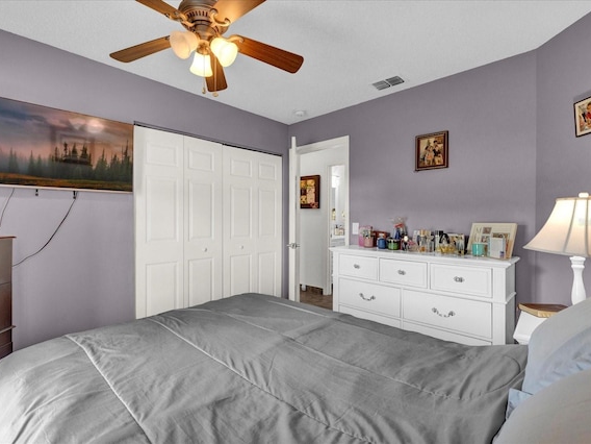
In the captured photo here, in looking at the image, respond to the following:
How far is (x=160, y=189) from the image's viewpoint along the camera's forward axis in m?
2.93

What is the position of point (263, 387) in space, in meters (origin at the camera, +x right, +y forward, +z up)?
(-0.11, 1.08, -0.57)

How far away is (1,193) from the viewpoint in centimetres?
210

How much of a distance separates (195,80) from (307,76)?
3.44 ft

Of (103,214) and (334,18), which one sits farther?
(103,214)

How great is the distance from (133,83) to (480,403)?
322 cm

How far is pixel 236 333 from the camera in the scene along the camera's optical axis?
4.96ft

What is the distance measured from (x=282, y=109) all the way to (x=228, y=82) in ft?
2.89

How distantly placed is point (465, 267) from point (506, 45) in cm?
167

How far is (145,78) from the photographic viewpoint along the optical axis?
2818 millimetres

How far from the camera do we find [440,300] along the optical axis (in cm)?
251

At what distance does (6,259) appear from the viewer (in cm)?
190

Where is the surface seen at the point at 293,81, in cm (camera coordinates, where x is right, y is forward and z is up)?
(-2, 293, 131)

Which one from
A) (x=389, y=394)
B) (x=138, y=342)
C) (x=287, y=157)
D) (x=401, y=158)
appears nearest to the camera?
(x=389, y=394)

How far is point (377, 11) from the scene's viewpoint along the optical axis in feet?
6.41

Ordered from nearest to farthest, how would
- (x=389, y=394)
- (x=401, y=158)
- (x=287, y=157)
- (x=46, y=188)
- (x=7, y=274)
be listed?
(x=389, y=394)
(x=7, y=274)
(x=46, y=188)
(x=401, y=158)
(x=287, y=157)

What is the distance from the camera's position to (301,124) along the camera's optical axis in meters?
4.09

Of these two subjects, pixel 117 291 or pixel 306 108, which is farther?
pixel 306 108

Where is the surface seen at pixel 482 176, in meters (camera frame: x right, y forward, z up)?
(1.59, 2.74, 0.39)

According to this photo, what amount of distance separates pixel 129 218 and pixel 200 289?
3.38 ft

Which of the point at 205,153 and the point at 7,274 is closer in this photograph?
the point at 7,274

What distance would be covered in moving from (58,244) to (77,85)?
125 centimetres

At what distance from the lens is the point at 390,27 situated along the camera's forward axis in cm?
212
